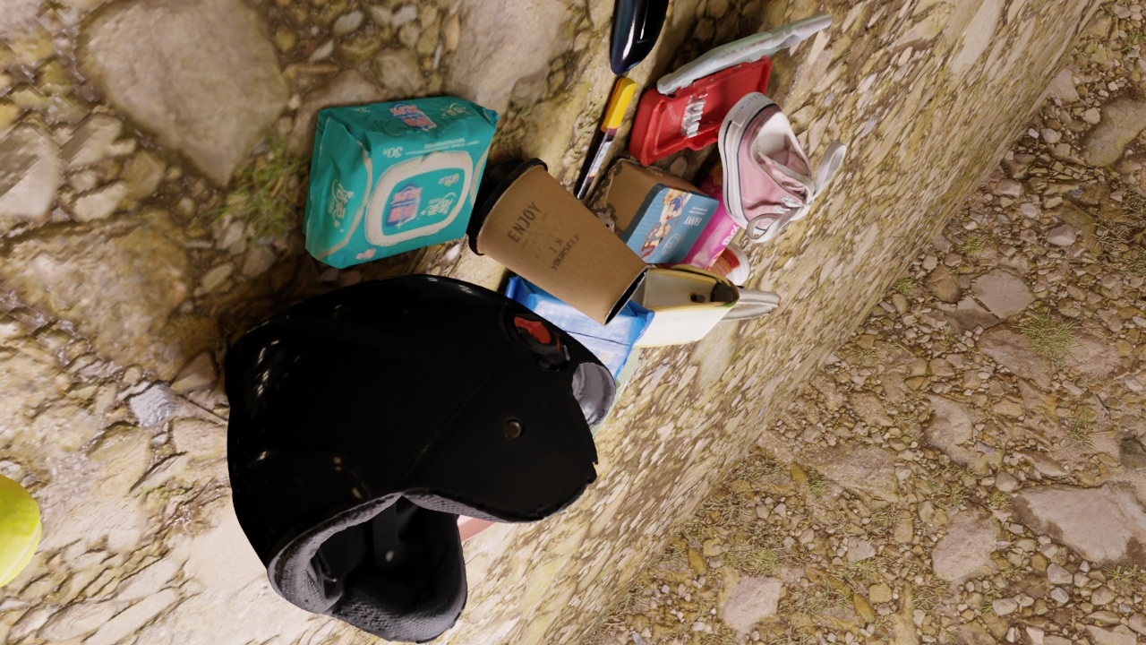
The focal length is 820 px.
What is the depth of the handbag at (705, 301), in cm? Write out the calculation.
Opposite edges: (639, 304), (776, 293)
True size across the line of sight ≈ 15.9 cm
Size in pixels = √((776 − 639)² + (304 − 293)²) = 137 px
Depth = focal length × true size ÷ size in pixels = 820 × 15.9 ÷ 137 = 95.2 cm
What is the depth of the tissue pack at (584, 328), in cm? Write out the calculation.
Opposite edges: (510, 276), (633, 347)
True size across the line of sight ≈ 14.0 cm
Size in pixels = √((633 − 510)² + (347 − 276)²) = 142 px
Depth = focal length × true size ÷ size in pixels = 820 × 14.0 ÷ 142 = 80.8 cm
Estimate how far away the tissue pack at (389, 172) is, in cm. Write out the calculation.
Opposite edges: (308, 178), (482, 178)
True size across the line of sight ≈ 11.3 cm
Size in pixels = 482 − 308 = 174 px
Depth = focal length × true size ÷ size in pixels = 820 × 11.3 ÷ 174 = 53.3 cm
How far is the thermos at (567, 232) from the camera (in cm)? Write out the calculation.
Opposite edges: (480, 190), (641, 281)
True size across the line of sight ≈ 14.8 cm
Size in pixels = √((641 − 480)² + (281 − 190)²) = 185 px
Depth = focal length × true size ÷ size in pixels = 820 × 14.8 ÷ 185 = 65.6 cm
